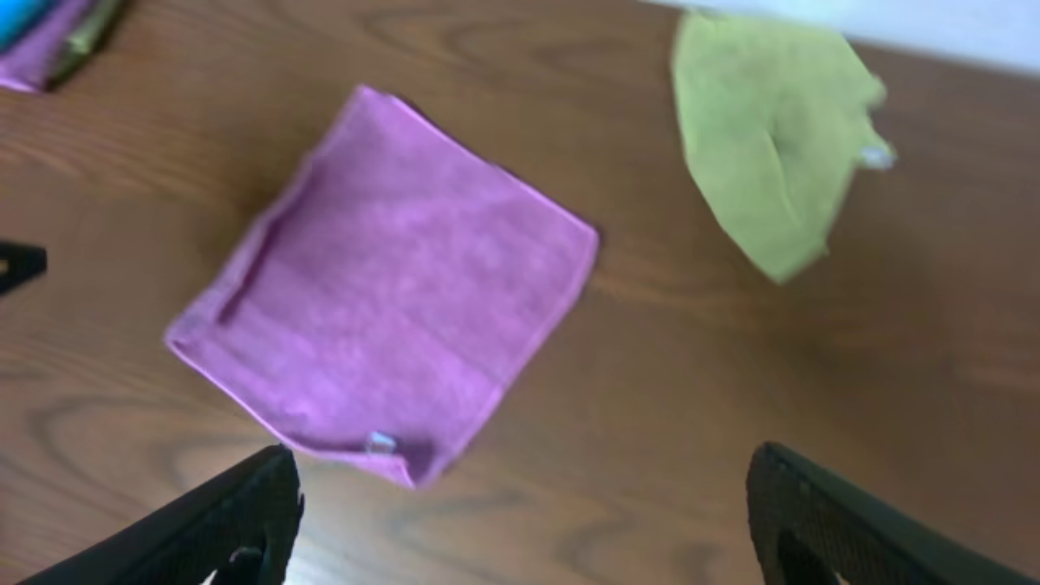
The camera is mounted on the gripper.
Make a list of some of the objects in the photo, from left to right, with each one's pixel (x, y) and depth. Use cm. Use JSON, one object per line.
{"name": "purple cloth", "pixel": [377, 314], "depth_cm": 46.2}
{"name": "green cloth", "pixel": [775, 125], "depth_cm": 49.1}

